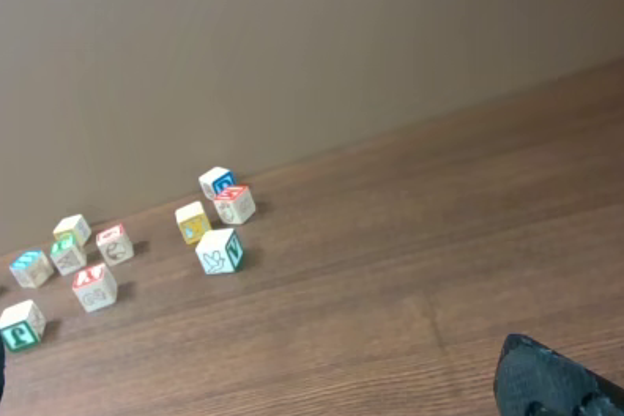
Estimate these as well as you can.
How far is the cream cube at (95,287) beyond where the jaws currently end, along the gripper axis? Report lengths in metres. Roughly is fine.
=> 0.32 metres.
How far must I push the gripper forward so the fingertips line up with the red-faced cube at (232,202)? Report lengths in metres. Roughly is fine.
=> 0.40 metres.
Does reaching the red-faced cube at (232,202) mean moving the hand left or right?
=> Left.
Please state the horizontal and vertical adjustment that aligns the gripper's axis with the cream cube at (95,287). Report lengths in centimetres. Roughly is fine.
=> Left 15 centimetres / down 23 centimetres.
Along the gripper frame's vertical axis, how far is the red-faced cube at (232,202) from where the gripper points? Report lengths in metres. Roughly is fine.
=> Down 0.18 metres.
